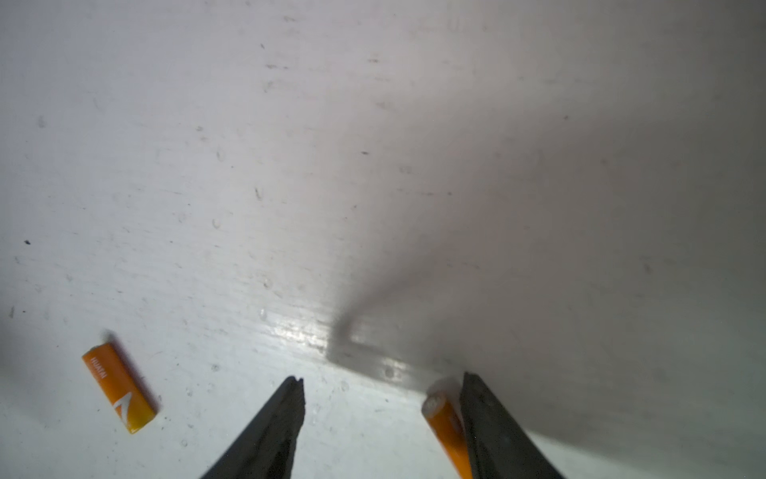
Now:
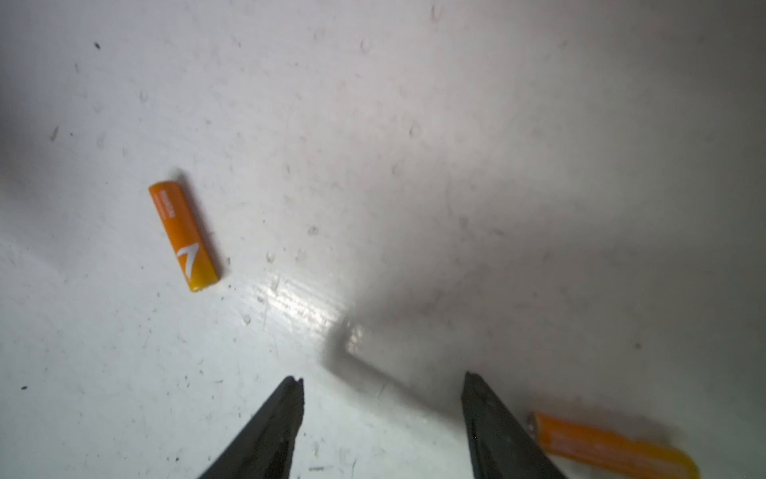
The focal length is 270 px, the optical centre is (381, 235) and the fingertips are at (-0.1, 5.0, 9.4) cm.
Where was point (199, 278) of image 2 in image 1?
[135, 422]
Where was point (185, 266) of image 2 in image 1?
[121, 415]
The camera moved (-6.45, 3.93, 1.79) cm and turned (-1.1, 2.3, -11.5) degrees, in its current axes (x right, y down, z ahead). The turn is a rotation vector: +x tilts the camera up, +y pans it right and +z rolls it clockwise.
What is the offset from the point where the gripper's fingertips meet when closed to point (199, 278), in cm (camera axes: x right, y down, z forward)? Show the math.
In image 1: (135, 422)
Lens distortion: small
Without the rotation = (135, 422) rotated by (1.1, -2.3, 11.5) degrees = (84, 367)
Disparity in x = 84 - 199 = -115 px
Pixels from centre = 84 - 381 = -297 px
Depth = (focal length · move right - pixels from centre · move ahead) / disparity = (270 · (-6.45) - (-297) · 1.79) / (-115) = (-1741.5 - (-531.63)) / (-115) = -1209.87 / (-115) = 10.5 cm
Right of the camera = (x - centre x) · depth / focal length = (199 - 381) · 10.5 / 270 = -7.1 cm
Down from the camera = (y - centre y) · depth / focal length = (278 - 235) · 10.5 / 270 = 1.7 cm
Offset = (right, down, depth) - fingertips = (-7.1, 1.7, 10.5) - (-0.1, 5.0, 9.4) = (-7.0, -3.3, 1.1) cm
Is that point where the fingertips would close? no
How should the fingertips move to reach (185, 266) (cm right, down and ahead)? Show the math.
In image 1: (121, 415)
Lens distortion: small
Without the rotation = (121, 415) rotated by (1.1, -2.3, 11.5) degrees = (71, 357)
Disparity in x = 71 - 185 = -114 px
Pixels from centre = 71 - 381 = -310 px
Depth = (focal length · move right - pixels from centre · move ahead) / disparity = (270 · (-6.45) - (-310) · 1.79) / (-114) = (-1741.5 - (-554.9)) / (-114) = -1186.6 / (-114) = 10.4 cm
Right of the camera = (x - centre x) · depth / focal length = (185 - 381) · 10.4 / 270 = -7.5 cm
Down from the camera = (y - centre y) · depth / focal length = (266 - 235) · 10.4 / 270 = 1.2 cm
Offset = (right, down, depth) - fingertips = (-7.5, 1.2, 10.4) - (-0.1, 5.0, 9.4) = (-7.4, -3.8, 1.0) cm
Is that point where the fingertips would close? no
